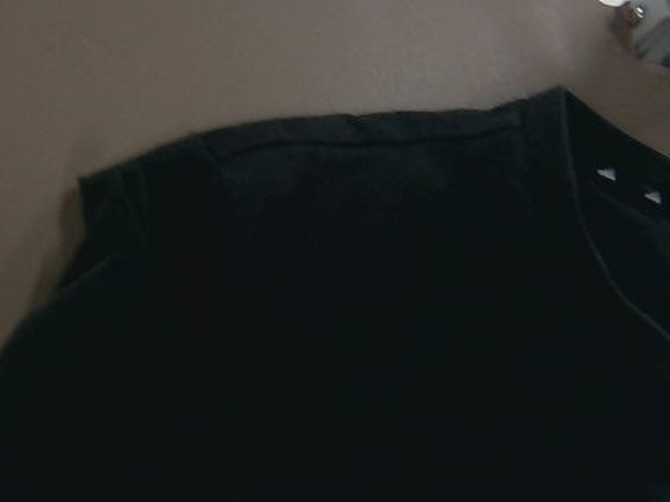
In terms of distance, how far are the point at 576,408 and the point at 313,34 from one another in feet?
0.53

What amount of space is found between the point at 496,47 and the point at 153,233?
167 millimetres

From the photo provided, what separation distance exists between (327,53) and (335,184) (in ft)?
0.20

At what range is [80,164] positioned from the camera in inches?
9.02

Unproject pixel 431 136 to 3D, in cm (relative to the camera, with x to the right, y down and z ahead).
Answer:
(3.5, -4.1, 26.7)

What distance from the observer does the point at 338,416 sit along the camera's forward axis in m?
0.22

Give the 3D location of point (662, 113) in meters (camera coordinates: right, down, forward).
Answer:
(0.136, -0.057, 0.316)

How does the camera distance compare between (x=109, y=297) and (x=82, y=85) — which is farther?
(x=82, y=85)

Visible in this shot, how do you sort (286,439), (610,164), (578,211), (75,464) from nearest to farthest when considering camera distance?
(75,464)
(286,439)
(578,211)
(610,164)

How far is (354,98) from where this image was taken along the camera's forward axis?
273mm

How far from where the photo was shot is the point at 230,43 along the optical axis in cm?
26.5

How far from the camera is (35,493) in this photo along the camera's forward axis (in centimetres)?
18.7

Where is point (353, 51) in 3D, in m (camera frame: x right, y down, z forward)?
(0.007, -0.076, 0.281)

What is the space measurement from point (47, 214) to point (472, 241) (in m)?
0.14

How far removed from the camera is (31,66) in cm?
23.6

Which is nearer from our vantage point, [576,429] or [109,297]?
[109,297]

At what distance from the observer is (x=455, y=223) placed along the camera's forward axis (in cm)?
25.6

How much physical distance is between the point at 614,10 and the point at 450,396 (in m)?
0.20

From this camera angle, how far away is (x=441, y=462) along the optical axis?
22.8 cm

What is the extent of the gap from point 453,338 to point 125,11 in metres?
0.16

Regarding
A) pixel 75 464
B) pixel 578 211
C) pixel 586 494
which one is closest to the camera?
pixel 75 464

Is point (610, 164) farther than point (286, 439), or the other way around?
point (610, 164)

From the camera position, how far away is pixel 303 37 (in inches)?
10.87
